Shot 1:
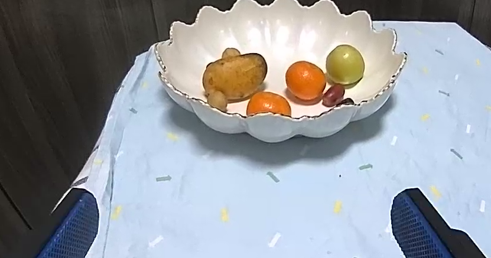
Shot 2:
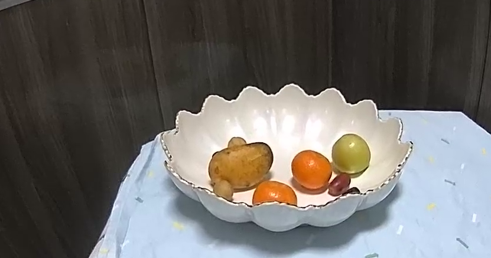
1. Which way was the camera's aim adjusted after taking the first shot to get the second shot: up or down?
up
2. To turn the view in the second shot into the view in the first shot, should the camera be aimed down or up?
down
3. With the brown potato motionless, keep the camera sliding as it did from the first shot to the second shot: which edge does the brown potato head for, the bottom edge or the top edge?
the bottom edge
